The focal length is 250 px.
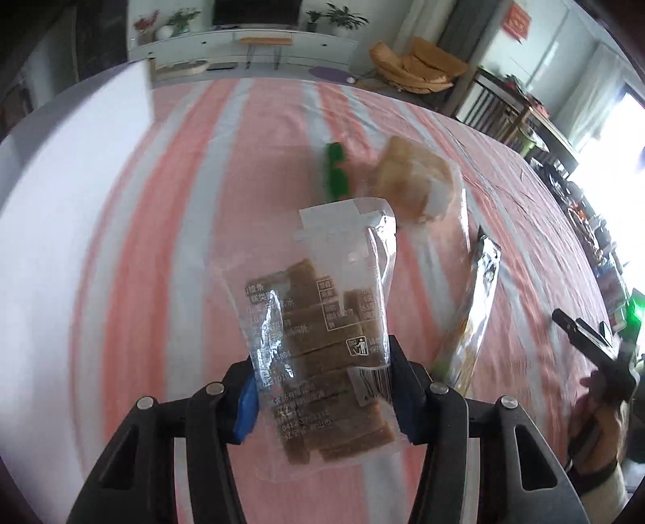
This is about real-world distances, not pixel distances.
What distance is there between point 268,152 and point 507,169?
51.6 cm

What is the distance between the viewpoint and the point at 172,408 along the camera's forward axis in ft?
0.212

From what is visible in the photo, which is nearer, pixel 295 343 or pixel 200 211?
pixel 295 343

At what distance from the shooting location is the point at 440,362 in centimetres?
15.8

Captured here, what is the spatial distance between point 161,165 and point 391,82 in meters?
1.964

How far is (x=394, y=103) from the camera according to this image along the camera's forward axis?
39.7cm

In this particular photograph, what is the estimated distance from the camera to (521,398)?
0.162 meters

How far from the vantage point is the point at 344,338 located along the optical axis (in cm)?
9.8

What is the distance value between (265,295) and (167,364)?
8.9 centimetres

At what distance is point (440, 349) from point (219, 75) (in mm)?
2450

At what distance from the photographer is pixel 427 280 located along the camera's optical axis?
0.644 ft

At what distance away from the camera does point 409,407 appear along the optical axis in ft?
0.232

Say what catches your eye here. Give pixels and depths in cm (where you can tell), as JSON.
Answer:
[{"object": "white block", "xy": [60, 201]}, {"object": "green wrapper", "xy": [336, 169], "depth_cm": 21.5}, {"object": "long silvery snack stick", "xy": [471, 315], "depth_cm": 17.1}, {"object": "bagged bread bun", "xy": [415, 181], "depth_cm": 18.2}]

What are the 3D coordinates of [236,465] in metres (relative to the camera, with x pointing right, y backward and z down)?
(-0.051, -0.104, 0.108)

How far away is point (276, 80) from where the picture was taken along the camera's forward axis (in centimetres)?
34.0

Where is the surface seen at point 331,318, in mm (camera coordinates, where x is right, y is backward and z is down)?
(2, -101, 17)

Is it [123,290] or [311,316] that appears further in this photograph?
[123,290]

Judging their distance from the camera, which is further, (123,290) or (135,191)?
(135,191)
